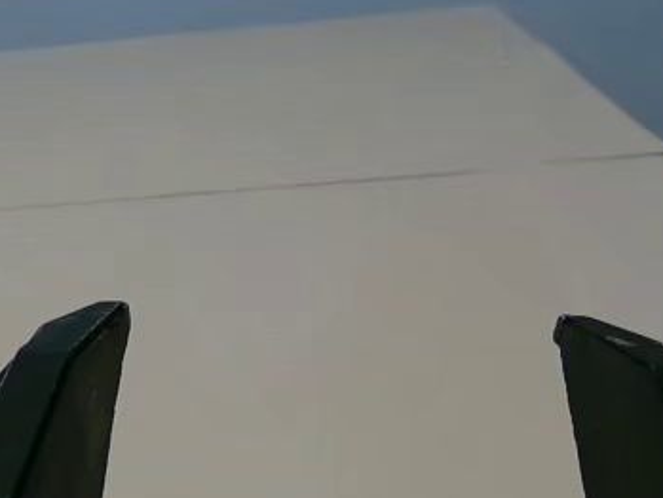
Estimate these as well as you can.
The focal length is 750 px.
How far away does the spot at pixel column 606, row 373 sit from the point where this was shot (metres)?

0.107 m

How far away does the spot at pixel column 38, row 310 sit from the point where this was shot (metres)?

0.356 m

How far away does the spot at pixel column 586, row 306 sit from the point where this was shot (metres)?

0.304 m

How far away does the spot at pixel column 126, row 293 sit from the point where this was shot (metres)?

0.364 m

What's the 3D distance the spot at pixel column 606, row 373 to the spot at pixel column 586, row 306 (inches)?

8.1 in

